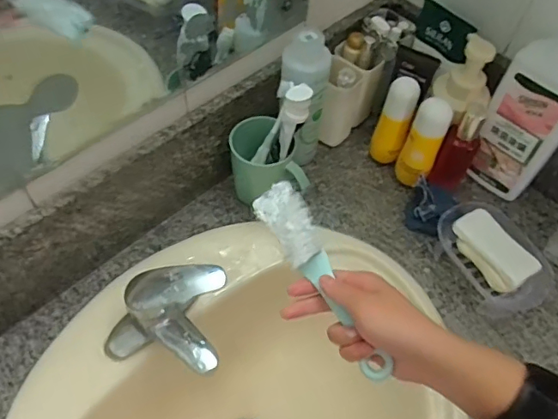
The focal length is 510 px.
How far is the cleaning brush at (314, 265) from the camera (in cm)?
46.7
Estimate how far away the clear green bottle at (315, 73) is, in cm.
69.3
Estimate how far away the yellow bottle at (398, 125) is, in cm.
72.6
